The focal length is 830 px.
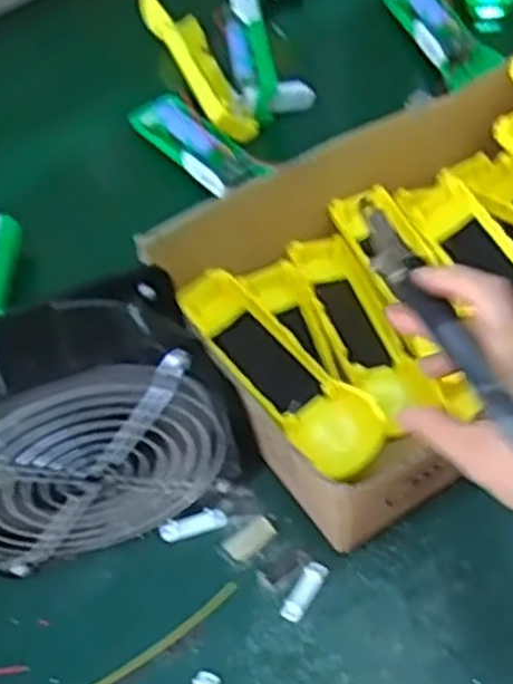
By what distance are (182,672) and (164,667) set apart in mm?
11

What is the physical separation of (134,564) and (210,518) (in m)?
0.051

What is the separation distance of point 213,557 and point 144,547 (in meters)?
0.042

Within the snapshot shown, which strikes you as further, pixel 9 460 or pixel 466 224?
pixel 466 224

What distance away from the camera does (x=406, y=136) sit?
619 millimetres

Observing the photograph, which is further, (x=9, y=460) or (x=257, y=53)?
(x=257, y=53)

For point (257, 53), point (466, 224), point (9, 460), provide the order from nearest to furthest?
point (9, 460) → point (466, 224) → point (257, 53)

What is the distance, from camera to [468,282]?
36.2cm

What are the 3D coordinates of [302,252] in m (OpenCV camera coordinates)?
(0.034, -0.058, 0.599)

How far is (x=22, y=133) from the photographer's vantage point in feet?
3.932

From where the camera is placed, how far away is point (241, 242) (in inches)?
23.78

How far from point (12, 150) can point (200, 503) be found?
0.817 meters

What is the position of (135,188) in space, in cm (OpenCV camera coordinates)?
(-16.2, -20.6, 128.0)

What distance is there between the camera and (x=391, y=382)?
511 millimetres

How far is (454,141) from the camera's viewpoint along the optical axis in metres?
0.626

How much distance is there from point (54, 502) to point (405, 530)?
7.74 inches

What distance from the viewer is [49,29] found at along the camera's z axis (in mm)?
1181

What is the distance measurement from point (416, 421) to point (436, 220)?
240 millimetres

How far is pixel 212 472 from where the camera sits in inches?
18.87

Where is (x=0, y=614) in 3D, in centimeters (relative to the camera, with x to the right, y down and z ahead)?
(-14.6, 15.8, 48.4)

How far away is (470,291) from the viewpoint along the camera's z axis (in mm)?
360

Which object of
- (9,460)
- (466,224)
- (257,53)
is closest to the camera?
(9,460)
